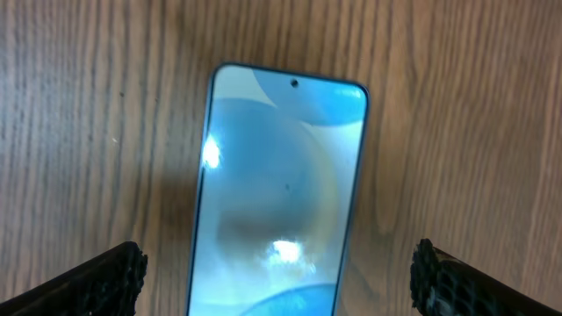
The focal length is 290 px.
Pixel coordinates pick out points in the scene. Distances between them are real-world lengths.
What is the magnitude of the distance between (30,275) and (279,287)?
11.8cm

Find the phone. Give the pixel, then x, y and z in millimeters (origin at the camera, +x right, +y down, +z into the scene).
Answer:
(277, 193), at (-2, 17, 141)

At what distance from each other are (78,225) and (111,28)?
93mm

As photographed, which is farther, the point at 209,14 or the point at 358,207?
the point at 358,207

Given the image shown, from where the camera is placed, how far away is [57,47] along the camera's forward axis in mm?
125

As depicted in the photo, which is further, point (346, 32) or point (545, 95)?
point (545, 95)

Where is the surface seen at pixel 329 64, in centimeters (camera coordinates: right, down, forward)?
(2.4, -4.7, 14.4)

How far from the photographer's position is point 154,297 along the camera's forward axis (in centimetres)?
14.3

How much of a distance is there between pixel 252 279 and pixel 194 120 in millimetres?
83

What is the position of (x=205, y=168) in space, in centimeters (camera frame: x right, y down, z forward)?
(-3.6, 0.5, 13.3)

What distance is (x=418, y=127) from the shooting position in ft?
0.51

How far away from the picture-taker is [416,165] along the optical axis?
0.16 metres

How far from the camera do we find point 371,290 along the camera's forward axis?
0.530ft

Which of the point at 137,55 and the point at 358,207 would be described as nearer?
the point at 137,55

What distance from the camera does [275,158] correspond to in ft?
0.45

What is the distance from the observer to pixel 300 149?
0.459 ft

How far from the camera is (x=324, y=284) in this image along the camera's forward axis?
0.483 feet

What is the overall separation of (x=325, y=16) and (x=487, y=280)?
0.417 feet
